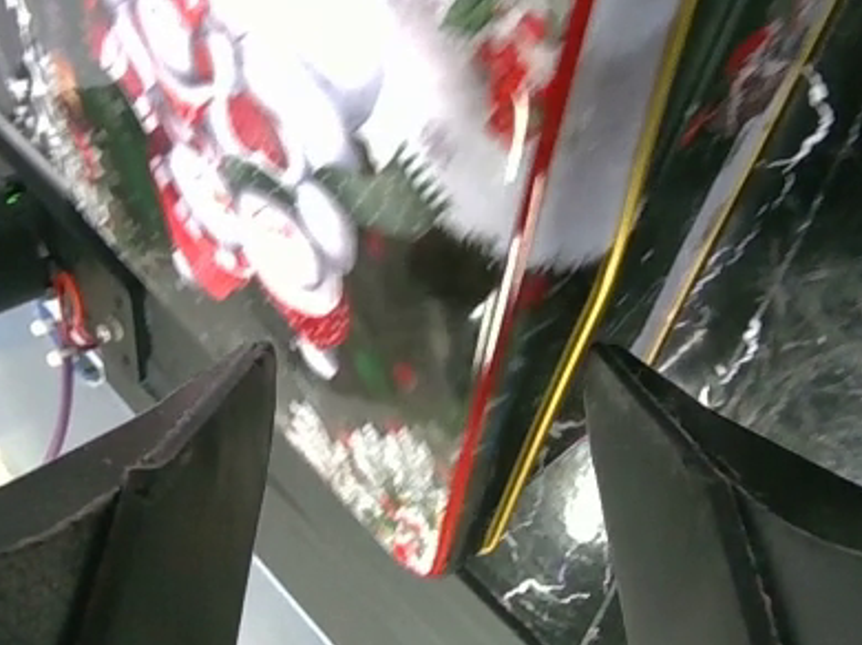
lateral correction for the snowman tin at 381,1 (millimetres): left: 6
the snowman tin at 381,1 approach-axis distance ahead of gripper (millimetres): 17
